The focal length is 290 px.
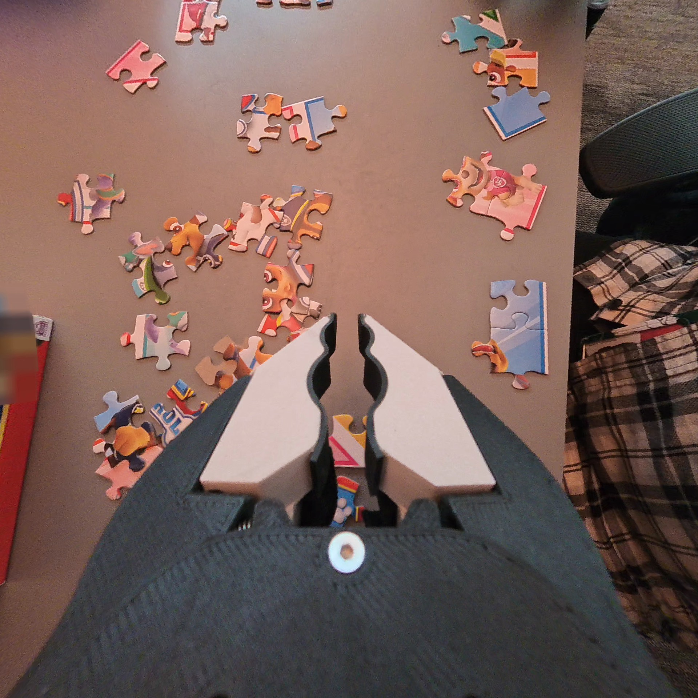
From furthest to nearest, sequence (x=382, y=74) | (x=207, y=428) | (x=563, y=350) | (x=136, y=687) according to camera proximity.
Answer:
(x=382, y=74), (x=563, y=350), (x=207, y=428), (x=136, y=687)

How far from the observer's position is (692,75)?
1.025 m

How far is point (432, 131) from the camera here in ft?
0.756

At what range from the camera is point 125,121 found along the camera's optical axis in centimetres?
24.1

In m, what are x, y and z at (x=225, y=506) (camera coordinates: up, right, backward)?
(-0.032, -0.025, -0.059)

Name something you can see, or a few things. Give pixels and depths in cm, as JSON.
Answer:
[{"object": "pink joined group", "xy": [498, 196], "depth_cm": 22.1}, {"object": "tabletop", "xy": [396, 234], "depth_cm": 22.0}, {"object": "red box", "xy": [19, 434], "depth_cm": 19.9}]

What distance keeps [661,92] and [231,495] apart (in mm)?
1738

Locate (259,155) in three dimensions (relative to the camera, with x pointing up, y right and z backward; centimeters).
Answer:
(15.5, -7.1, -23.3)

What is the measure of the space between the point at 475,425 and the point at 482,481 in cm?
1.7

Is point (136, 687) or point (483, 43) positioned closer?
point (136, 687)

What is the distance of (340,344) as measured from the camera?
0.210m

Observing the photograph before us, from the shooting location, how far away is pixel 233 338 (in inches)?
8.43

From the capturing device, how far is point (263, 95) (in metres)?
0.241

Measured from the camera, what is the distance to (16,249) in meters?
0.229

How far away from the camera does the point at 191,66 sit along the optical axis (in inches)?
9.70

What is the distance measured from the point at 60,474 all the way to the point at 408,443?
0.854 feet

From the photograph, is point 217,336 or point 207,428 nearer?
point 207,428

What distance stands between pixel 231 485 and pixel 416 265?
0.193m
